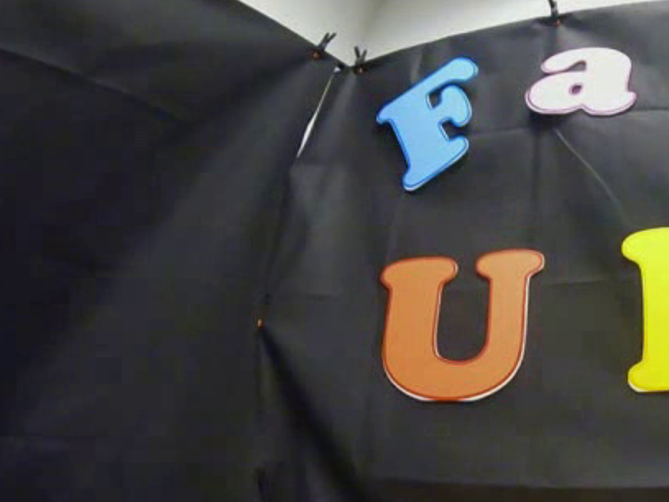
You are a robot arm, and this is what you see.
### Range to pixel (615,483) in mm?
582

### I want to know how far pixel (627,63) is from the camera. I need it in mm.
883

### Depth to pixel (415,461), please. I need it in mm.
779

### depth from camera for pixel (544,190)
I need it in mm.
862

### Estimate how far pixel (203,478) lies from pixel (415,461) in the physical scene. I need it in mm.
379

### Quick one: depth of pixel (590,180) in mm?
819

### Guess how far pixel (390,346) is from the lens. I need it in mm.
890

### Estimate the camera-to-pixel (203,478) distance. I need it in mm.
823

